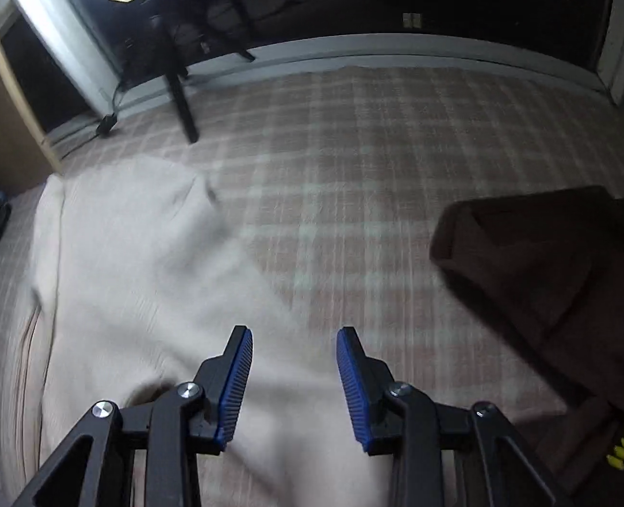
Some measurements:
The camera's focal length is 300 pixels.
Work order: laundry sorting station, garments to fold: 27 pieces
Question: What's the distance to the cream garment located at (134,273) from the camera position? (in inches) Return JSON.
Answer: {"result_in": 8}

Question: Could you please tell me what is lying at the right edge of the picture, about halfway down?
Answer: It is a dark brown piece of folded fabric.

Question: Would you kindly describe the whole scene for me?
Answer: A two-fingered gripper with blue pads reaches over a surface covered in plaid fabric. A cream cloth item is spread out on the left and a dark brown one lies on the right. Black stand legs and a cable can be seen near the top left, by a pale curved rim.

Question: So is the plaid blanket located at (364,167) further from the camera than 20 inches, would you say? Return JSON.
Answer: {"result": false}

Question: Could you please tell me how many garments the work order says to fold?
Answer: 27 pieces

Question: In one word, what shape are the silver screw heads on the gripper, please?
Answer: Round

